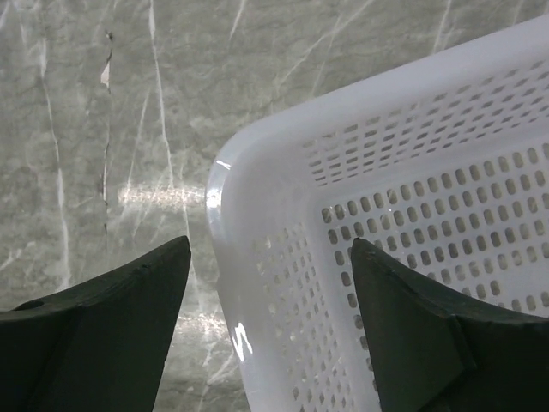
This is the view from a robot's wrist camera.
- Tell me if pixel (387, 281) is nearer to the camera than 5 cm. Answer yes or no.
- No.
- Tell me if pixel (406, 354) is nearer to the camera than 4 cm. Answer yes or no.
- No.
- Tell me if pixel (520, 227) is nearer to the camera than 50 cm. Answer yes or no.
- Yes.
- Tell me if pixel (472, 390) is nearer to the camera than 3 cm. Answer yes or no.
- No.
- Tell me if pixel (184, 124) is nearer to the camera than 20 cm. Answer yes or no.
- No.
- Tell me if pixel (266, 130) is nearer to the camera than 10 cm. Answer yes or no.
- No.
